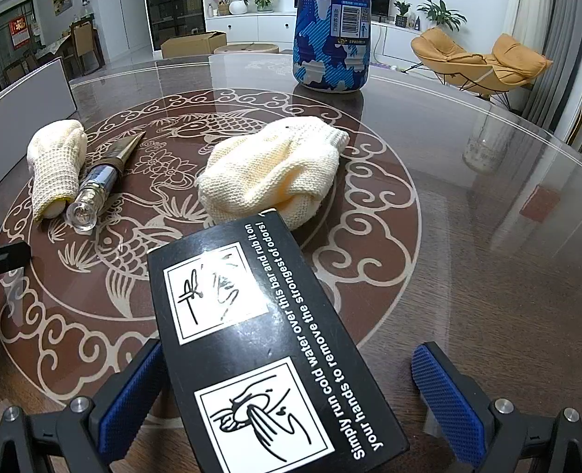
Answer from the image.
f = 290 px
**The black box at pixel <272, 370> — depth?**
About 8 cm

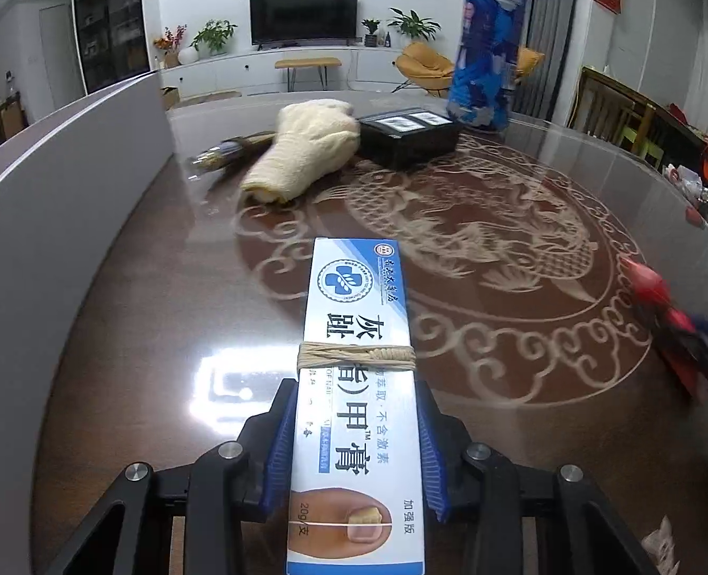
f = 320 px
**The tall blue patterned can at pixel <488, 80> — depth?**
About 31 cm

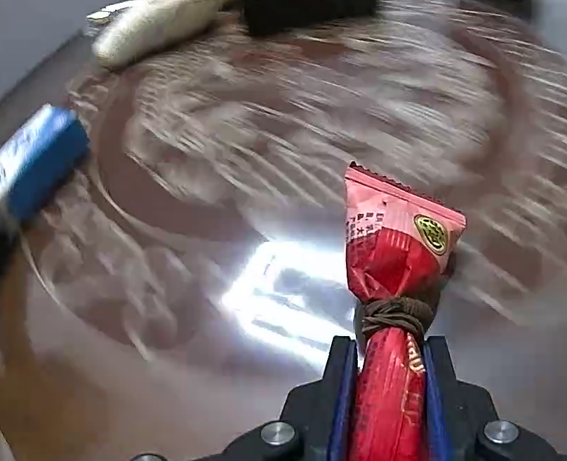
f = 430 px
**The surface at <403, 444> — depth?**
About 9 cm

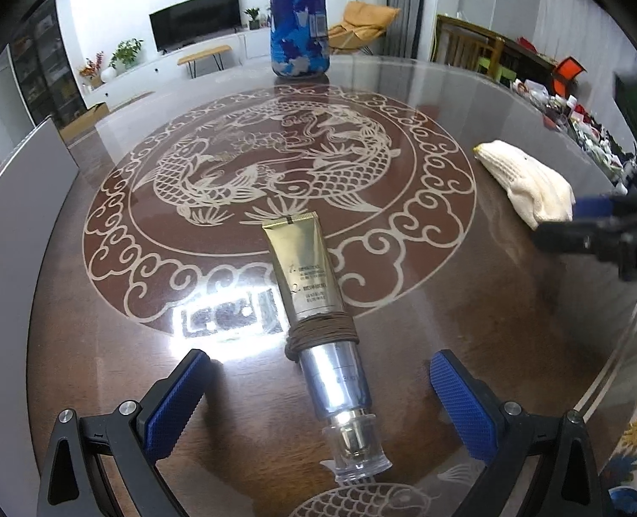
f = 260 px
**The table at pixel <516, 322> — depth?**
About 12 cm

